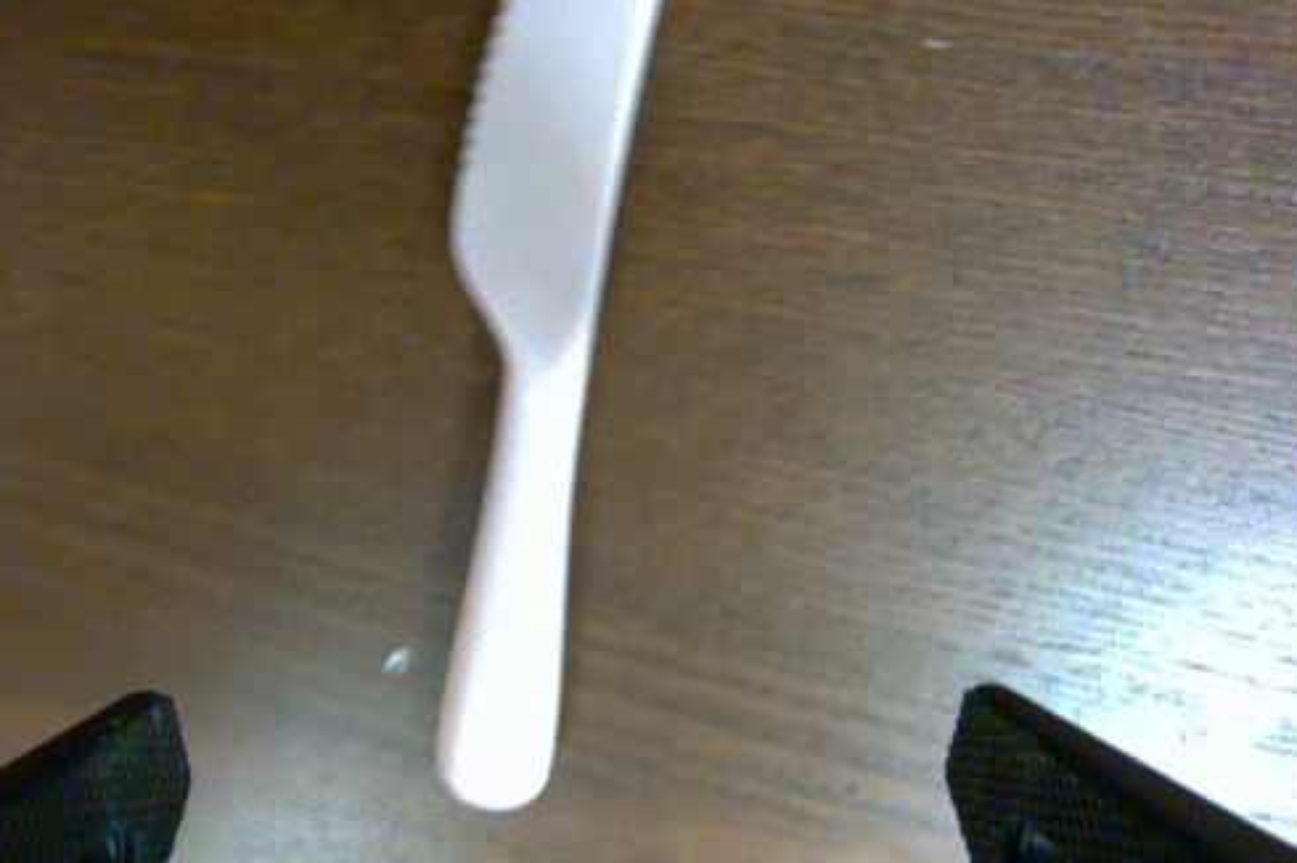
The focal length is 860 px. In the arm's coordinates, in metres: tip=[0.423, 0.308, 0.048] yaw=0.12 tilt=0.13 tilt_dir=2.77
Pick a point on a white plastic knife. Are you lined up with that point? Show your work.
White plastic knife: at (557, 96)
Where the gripper would land: (608, 507)
Offset right in the picture ≈ -0.008 m
Offset up in the picture ≈ 0.064 m
Picture right, in the arm's axes = (cos(yaw), sin(yaw)) = (cos(0.12), sin(0.12)) = (0.993, 0.120)
Picture up, in the arm's axes = (-sin(yaw), cos(yaw)) = (-0.120, 0.993)
Move = offset right × picture right + offset up × picture up = -0.008 × (0.993, 0.120) + 0.064 × (-0.120, 0.993) = (-0.016, 0.063) m
Target = tip + move = (0.423, 0.308) + (-0.016, 0.063) = (0.407, 0.371) m
Length of the move = √((-0.016)² + 0.063²) = 0.065 m
Lined up (within 0.02 m)? 0.065 ≥ 0.02, so no
